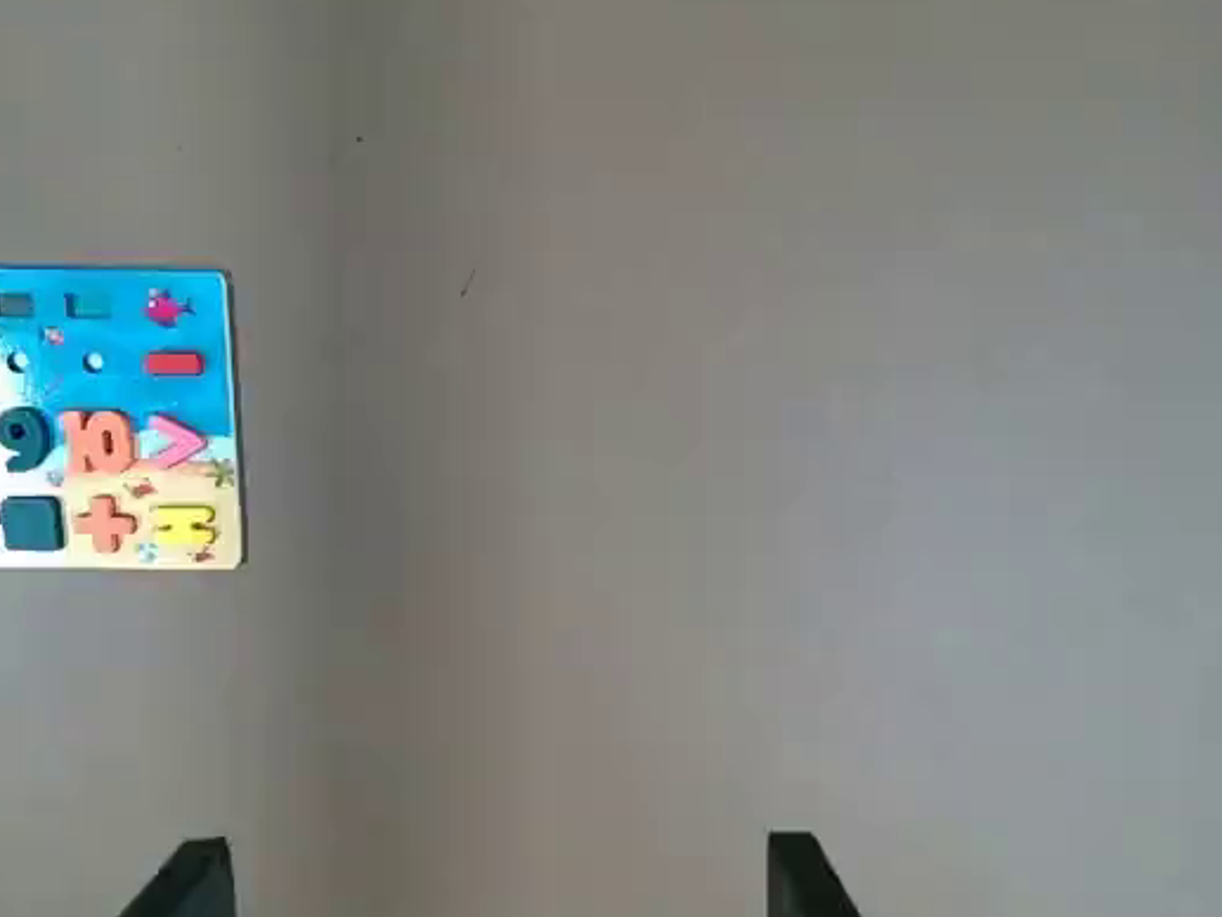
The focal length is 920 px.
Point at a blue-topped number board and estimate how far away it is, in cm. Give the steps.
Location: (1, 414)
Edge pixels: (21, 268), (21, 566)
Apparent size = 566 - 268 = 298 px
Actual size ~ 17.8 cm
Depth = focal length * actual size / apparent size = 920 * 17.8 / 298 = 55.0 cm
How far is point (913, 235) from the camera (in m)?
0.520
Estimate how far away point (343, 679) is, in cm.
57.7
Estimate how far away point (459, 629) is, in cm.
57.1
